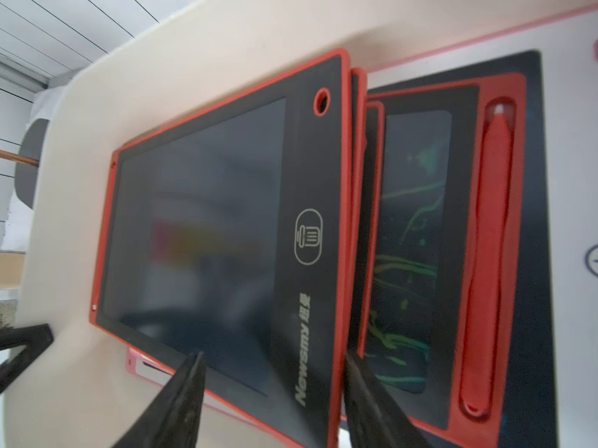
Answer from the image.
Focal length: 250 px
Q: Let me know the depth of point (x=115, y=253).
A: 7.7 inches
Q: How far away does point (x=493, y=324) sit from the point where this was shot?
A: 4.2 inches
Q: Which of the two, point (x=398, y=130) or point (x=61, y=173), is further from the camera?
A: Point (x=61, y=173)
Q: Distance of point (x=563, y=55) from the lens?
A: 4.5 inches
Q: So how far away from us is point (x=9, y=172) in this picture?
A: 16.3 inches
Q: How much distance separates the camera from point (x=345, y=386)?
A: 3.8 inches
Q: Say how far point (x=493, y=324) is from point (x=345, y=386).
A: 2.5 inches
